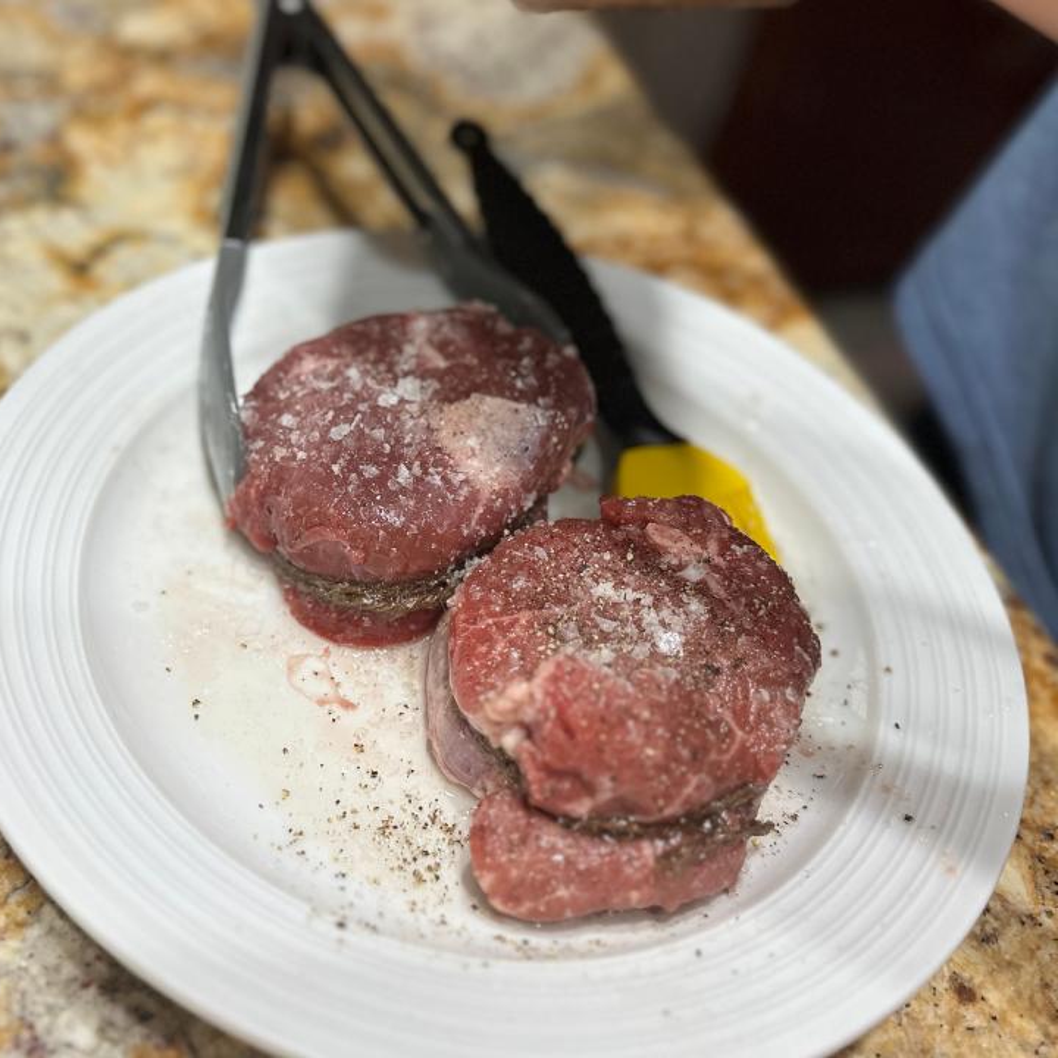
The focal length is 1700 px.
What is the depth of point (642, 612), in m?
0.39
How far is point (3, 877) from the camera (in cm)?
38.0
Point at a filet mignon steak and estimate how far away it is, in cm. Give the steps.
Pixel: (403, 457)
Edge pixels: (279, 557), (553, 343)
Size in pixels = √((553 − 279)² + (557 − 343)²) = 348 px
True size ≈ 8.6 cm
Depth = focal length × true size / size in pixels = 1700 × 8.6 / 348 = 42.0 cm
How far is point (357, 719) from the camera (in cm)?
41.3
